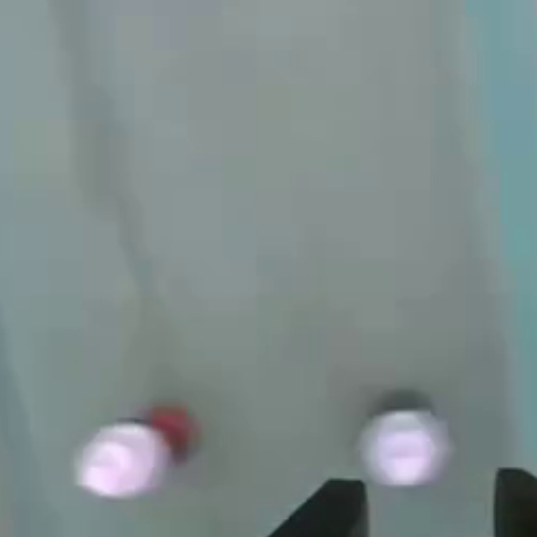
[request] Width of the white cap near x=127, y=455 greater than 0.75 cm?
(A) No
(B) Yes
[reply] B
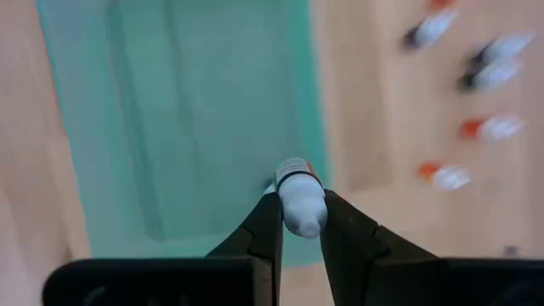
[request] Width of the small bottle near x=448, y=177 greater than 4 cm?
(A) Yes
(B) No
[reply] B
